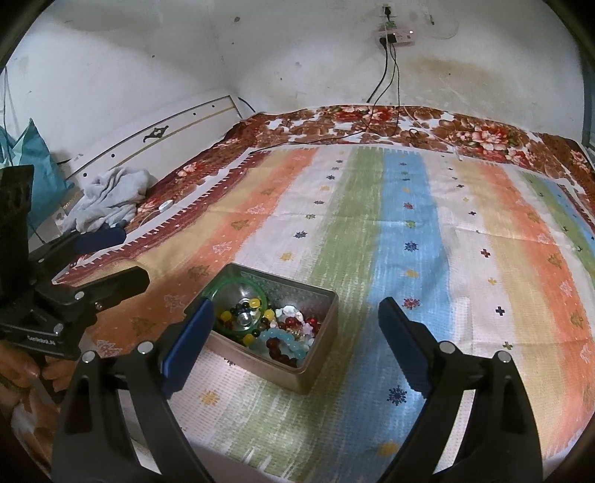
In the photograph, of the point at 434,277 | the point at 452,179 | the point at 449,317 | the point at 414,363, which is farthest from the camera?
the point at 452,179

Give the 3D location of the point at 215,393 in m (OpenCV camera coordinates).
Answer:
(-0.092, 0.171, 0.201)

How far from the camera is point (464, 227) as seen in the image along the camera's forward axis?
338 millimetres

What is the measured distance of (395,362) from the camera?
0.201 m

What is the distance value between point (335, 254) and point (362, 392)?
0.213m

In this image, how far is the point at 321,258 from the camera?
0.351m

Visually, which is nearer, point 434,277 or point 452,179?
point 434,277

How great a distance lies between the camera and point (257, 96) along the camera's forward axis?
1154 millimetres

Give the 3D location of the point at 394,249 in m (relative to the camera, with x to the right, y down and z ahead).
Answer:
(0.152, 0.014, 0.336)

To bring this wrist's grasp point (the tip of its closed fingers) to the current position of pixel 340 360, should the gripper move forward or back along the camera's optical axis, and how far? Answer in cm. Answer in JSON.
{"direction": "forward", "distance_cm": 8.8}

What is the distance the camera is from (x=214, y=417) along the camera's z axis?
0.580 feet

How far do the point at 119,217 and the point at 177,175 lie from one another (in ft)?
1.037

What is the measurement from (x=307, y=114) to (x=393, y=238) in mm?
952

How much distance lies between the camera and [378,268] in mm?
314

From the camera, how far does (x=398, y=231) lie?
0.366m

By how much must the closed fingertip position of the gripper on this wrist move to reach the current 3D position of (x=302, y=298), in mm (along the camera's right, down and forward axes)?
(4, 27, 116)

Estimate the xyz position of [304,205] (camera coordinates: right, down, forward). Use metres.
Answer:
(0.013, -0.073, 0.476)

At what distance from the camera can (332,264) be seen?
338mm

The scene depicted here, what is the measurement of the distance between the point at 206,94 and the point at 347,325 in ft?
4.323

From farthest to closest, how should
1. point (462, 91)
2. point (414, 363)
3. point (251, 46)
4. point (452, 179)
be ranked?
point (251, 46) → point (462, 91) → point (452, 179) → point (414, 363)

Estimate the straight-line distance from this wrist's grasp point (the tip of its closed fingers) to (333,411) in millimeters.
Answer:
140

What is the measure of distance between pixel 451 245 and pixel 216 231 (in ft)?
1.455

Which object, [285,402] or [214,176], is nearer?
[285,402]

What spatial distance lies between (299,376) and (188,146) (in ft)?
3.616

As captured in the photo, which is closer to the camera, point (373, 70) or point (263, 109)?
point (373, 70)

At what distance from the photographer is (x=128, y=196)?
0.565 m

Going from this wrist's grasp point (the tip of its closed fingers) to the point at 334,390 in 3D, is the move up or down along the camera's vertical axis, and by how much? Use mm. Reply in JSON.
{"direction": "down", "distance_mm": 114}
